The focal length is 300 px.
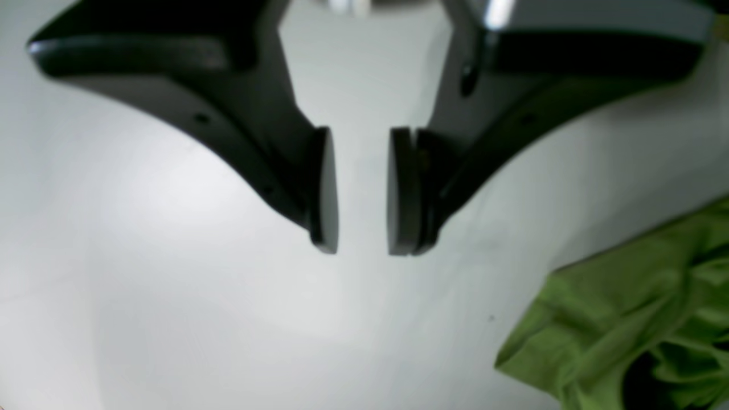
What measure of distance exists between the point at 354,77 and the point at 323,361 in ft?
0.92

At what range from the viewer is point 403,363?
0.31m

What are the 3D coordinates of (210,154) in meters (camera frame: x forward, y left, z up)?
(0.269, 0.136, 0.045)

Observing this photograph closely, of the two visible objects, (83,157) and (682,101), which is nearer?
(682,101)

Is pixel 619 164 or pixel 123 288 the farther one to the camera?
pixel 123 288

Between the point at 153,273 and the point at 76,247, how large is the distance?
8.9cm

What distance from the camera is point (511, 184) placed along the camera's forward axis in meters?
0.24

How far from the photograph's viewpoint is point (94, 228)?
0.31 metres

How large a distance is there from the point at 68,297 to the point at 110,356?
84mm

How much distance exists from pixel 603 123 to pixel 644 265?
108 mm

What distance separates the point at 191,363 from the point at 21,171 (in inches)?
10.48

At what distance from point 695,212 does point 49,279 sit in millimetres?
621

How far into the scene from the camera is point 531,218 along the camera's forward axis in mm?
249

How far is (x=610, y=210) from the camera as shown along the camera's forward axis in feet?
0.79

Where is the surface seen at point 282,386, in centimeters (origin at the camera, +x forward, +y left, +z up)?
(33.9, 9.1, -20.0)

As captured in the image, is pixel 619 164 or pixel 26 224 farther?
pixel 26 224

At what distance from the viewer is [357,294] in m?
0.29

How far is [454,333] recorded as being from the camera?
29.1cm

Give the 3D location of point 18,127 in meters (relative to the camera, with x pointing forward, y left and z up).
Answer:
(0.288, 0.338, 0.076)

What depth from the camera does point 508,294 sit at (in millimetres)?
271

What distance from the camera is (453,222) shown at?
25.9 cm
